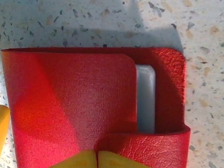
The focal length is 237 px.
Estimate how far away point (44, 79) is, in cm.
10.1
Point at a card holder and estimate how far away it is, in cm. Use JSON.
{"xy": [70, 103], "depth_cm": 9.9}
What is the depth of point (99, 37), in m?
0.100
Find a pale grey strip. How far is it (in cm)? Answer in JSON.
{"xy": [146, 97], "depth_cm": 9.0}
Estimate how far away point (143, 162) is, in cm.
9.3
